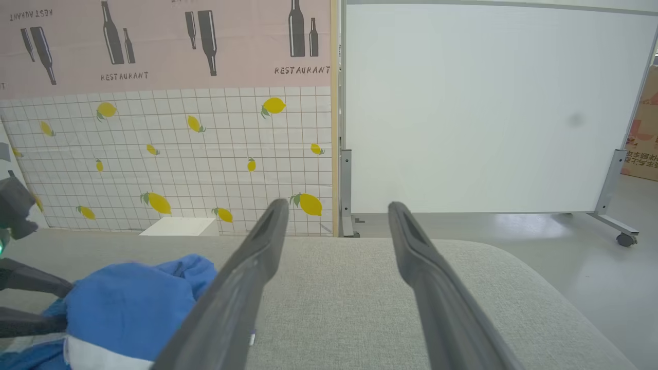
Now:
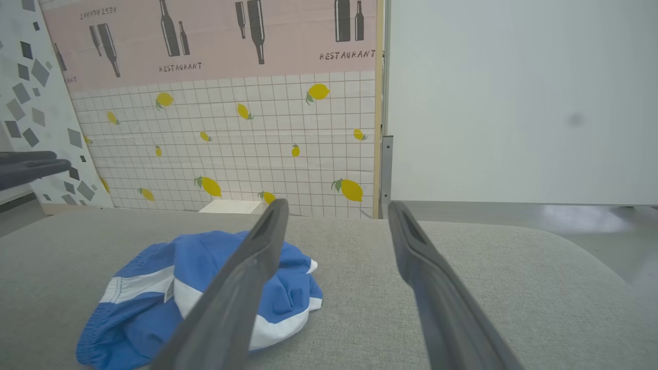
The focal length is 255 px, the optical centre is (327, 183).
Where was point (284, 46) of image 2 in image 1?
[237, 58]
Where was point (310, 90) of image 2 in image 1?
[266, 103]
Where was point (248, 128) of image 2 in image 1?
[200, 141]
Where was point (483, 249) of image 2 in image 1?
hidden
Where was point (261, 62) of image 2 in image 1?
[213, 74]
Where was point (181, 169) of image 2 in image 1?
[125, 185]
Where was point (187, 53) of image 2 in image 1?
[132, 62]
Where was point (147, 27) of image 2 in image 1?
[87, 33]
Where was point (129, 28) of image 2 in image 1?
[68, 33]
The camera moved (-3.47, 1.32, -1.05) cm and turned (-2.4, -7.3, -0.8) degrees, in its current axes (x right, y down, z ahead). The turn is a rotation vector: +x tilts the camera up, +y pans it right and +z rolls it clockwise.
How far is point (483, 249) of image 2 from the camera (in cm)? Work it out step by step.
Same point in image 1: hidden, so can't triangulate
Depth ≈ 35.8 cm
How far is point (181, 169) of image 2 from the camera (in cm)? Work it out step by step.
Same point in image 1: (125, 185)
Lens distortion: small
Corrected for the turn = (125, 185) rotated by (2.4, 7.3, 0.8) degrees = (173, 172)
Disparity in x = 173 - 181 = -8 px, too small to triangulate
Depth ≈ 107.3 cm
